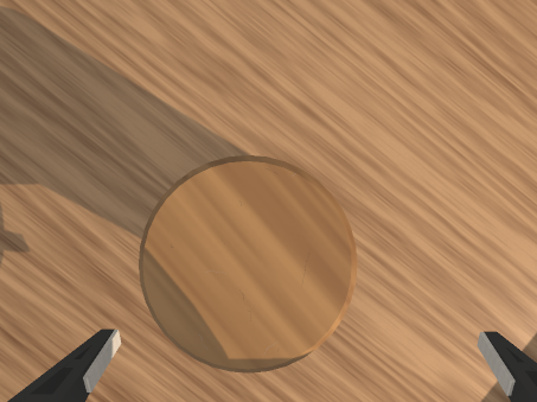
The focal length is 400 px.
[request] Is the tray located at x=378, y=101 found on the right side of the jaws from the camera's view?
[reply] Yep
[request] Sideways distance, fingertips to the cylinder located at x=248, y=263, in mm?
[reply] 10 mm to the left, more or less.
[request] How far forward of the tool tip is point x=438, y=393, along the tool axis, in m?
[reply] It's 0.019 m.
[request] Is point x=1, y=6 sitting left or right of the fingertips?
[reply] Left.
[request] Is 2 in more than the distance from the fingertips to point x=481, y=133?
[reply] Nope
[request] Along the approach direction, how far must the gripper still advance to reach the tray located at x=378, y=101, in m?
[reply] It's 0.060 m.
